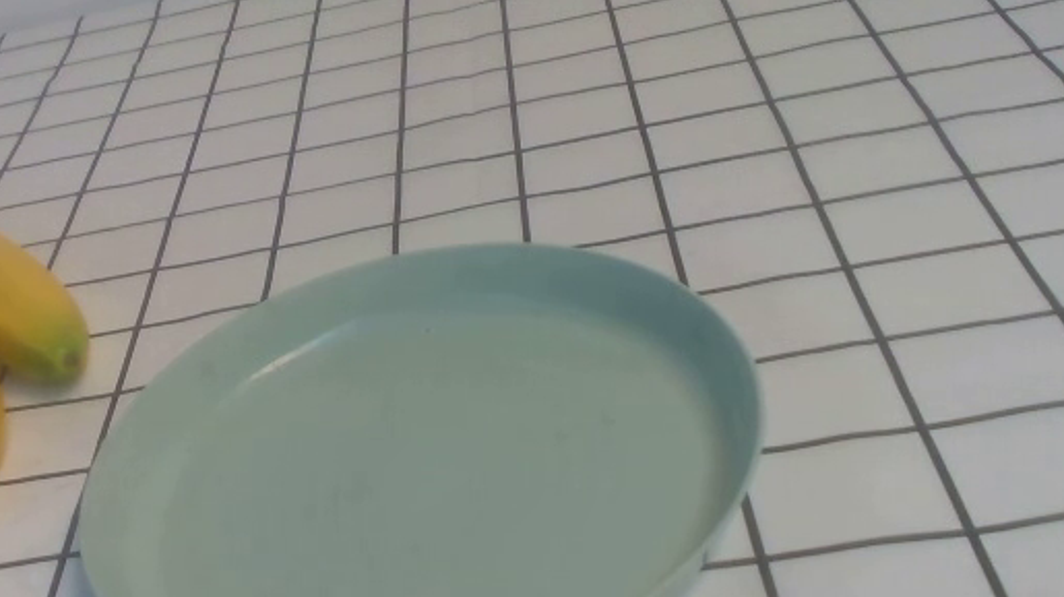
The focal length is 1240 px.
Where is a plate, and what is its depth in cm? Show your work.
Pixel: (432, 476)
Endpoints: (88, 568), (759, 401)
Size in the image = sqrt((759 - 88)**2 + (568 - 401)**2) = 691 px
Actual size ~ 17.9 cm
Depth = focal length * actual size / size in the image = 1240 * 17.9 / 691 = 32.1 cm
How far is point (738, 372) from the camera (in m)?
0.333
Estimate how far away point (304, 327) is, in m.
0.400
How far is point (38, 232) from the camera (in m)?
0.516
